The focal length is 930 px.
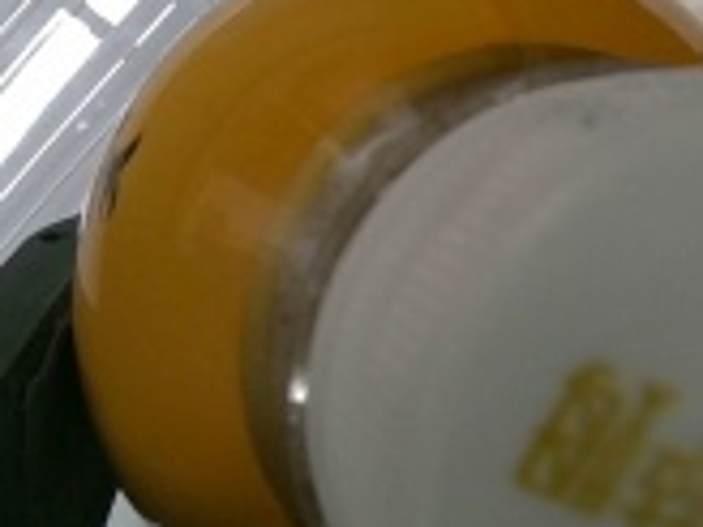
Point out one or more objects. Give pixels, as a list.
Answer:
- bottle (280, 276)

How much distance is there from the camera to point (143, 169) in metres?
0.08

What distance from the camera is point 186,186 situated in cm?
8.2

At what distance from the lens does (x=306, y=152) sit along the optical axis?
0.259 ft

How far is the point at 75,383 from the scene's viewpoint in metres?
0.09

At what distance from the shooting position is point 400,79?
8.0 centimetres

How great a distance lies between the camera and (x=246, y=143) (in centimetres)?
8.1

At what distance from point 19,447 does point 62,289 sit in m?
0.02

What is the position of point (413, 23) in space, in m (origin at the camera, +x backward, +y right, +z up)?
(-0.082, 0.005, 0.021)

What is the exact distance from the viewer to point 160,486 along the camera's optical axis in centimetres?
8.6

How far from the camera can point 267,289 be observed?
7.8 centimetres

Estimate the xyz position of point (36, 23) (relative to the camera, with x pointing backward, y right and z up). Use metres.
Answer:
(-0.278, -0.096, 0.073)

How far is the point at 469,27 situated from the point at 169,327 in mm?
38
